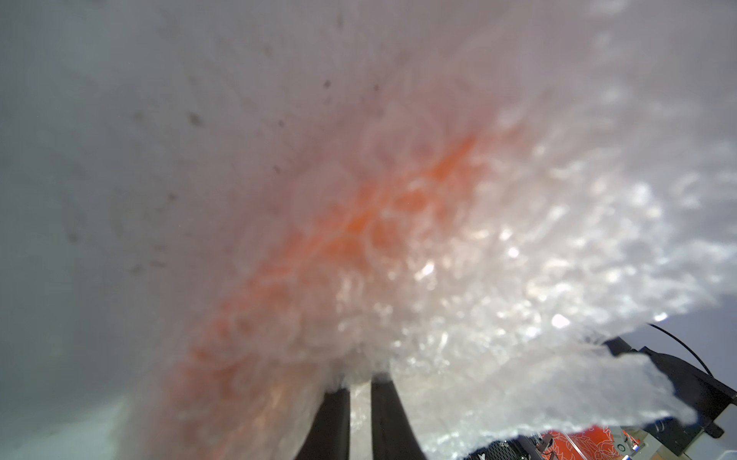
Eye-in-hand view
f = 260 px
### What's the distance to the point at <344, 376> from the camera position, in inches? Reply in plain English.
The photo places the point at <344, 376> at a depth of 3.1 inches.

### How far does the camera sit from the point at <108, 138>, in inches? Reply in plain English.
From the lens, the point at <108, 138> is about 1.5 inches away.

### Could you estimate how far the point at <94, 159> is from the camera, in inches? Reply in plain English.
The point at <94, 159> sits 1.5 inches from the camera.

